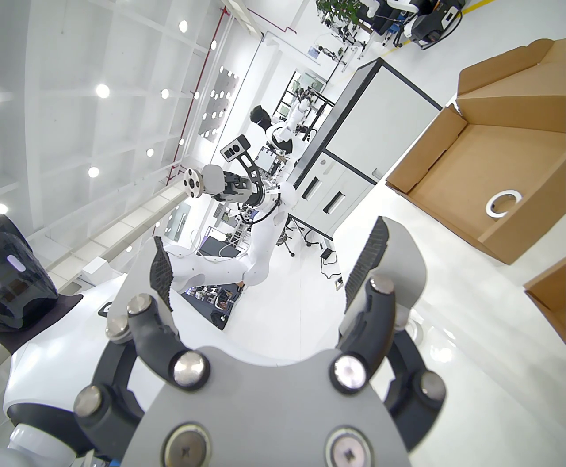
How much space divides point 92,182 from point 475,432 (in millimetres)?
5693

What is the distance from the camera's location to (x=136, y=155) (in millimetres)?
4991

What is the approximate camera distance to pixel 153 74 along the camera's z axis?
13.897 ft

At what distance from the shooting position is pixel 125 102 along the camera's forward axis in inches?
157.33

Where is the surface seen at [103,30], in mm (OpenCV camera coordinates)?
(-2494, -2935, 2923)

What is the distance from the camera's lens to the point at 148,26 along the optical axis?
3553mm

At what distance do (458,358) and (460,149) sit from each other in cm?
42.4

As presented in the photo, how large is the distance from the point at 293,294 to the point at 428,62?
10.270ft

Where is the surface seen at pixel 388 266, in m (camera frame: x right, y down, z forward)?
(0.045, 0.016, 0.081)

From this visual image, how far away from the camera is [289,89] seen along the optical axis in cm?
549.9

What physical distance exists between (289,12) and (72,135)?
525.3 cm

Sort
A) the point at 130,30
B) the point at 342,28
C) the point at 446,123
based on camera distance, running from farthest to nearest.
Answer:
the point at 342,28 → the point at 130,30 → the point at 446,123

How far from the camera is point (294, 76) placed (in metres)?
5.399

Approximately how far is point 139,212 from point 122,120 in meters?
2.372

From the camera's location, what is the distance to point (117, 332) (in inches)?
2.90

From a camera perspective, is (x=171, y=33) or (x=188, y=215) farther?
(x=188, y=215)

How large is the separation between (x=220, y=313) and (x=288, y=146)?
382.3 centimetres

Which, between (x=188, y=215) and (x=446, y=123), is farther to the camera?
(x=188, y=215)

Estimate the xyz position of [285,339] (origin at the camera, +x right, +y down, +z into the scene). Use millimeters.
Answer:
(149, 1213, 2258)

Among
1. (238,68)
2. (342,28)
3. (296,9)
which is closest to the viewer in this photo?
(342,28)

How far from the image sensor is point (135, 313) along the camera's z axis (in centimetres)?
7.3

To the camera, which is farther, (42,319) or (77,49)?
(77,49)

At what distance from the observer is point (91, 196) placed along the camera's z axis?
14.405ft
